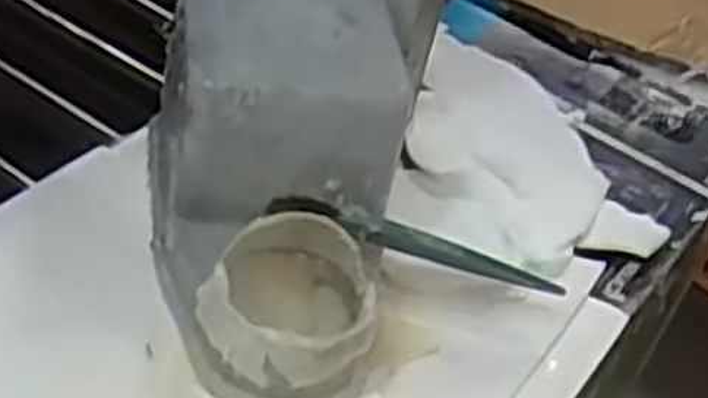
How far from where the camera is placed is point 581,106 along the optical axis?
2.362ft

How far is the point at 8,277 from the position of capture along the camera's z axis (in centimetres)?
52.0

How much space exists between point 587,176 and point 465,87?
9.6 cm

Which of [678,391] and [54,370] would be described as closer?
[54,370]

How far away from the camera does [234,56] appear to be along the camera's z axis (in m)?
0.486

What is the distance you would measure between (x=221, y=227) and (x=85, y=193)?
10.0 cm

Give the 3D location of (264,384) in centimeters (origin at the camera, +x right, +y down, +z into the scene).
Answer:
(-3.8, 7.7, 47.8)

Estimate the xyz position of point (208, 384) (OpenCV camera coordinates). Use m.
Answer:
(-0.063, 0.080, 0.495)

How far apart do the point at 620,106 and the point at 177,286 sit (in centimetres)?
32.9

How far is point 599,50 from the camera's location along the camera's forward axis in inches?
29.37

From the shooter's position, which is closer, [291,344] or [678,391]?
[291,344]

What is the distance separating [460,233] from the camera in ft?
1.948

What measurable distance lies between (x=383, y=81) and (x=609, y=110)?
0.824 ft

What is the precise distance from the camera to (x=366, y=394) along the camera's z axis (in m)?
0.509

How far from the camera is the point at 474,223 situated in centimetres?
59.3

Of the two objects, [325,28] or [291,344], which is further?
[325,28]

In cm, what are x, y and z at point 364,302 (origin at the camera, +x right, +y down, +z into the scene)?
(0.5, 4.4, 49.1)

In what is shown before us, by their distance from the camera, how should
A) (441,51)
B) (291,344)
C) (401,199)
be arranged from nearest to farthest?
(291,344), (401,199), (441,51)

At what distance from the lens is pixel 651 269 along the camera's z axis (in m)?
0.617

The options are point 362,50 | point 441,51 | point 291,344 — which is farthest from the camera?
point 441,51

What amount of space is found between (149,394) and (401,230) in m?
0.131

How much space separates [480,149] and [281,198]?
17.2cm

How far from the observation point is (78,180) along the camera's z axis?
1.937 feet
